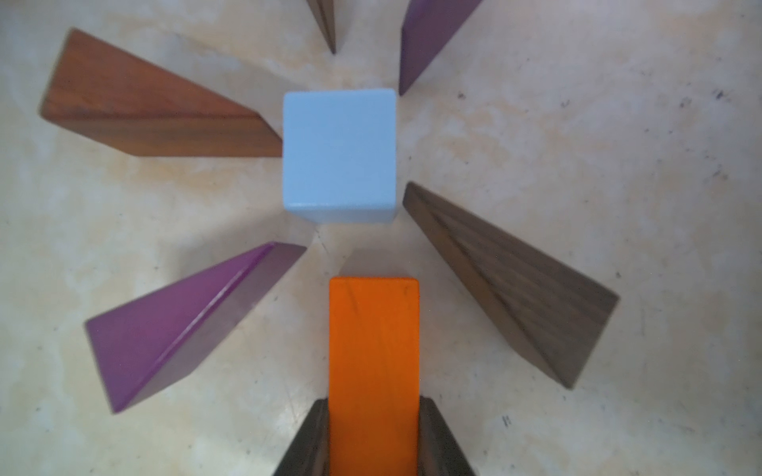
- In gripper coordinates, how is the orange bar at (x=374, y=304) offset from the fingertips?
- Left: 0.001m, up: 0.039m, forward: 0.003m
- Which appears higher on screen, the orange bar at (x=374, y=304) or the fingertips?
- The orange bar at (x=374, y=304)
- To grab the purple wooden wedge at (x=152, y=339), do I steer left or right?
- Left
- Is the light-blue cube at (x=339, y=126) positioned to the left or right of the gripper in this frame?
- Left
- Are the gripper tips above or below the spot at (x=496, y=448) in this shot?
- Above
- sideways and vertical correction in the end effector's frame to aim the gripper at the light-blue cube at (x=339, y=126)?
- Left: 0.010m, up: 0.084m
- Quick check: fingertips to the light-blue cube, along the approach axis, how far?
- Approximately 0.016m
